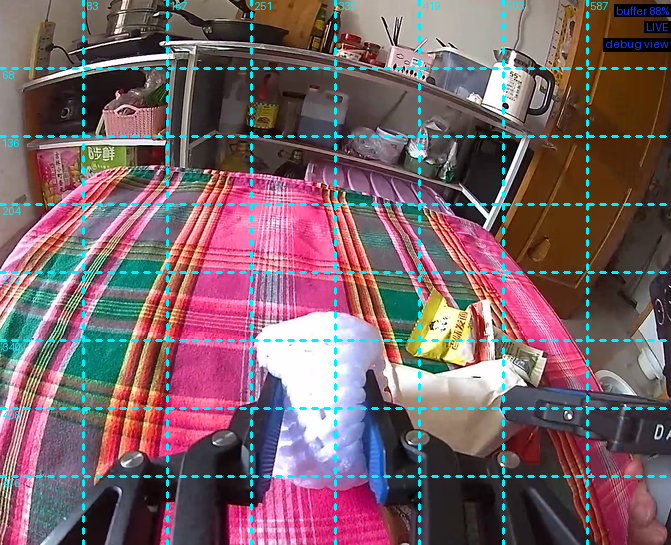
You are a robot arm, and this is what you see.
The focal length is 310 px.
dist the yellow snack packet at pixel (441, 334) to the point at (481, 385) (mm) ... 57
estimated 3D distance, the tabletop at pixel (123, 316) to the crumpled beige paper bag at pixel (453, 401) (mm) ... 200
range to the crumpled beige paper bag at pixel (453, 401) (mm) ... 140
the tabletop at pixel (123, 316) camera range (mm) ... 159
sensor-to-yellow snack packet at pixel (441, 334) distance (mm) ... 197
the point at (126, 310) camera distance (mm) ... 164
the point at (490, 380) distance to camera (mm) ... 145
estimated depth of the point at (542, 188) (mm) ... 925
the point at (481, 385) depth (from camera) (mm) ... 144
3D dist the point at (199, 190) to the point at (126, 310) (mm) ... 188
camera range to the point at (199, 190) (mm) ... 312
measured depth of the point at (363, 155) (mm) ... 1078
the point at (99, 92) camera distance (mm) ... 697
